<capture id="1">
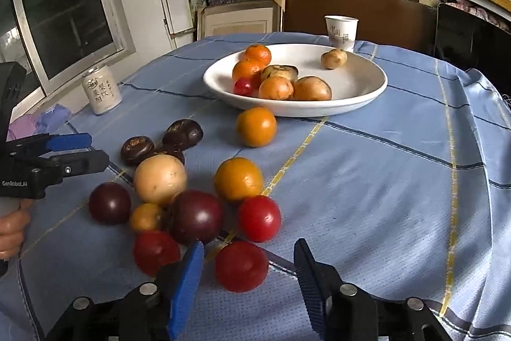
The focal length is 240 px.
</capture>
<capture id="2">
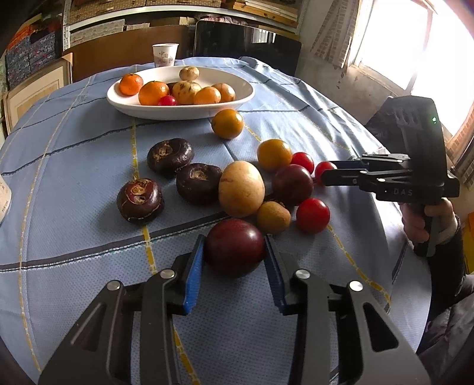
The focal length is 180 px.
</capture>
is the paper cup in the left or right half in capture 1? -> right
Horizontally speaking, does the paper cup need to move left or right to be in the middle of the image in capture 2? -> right
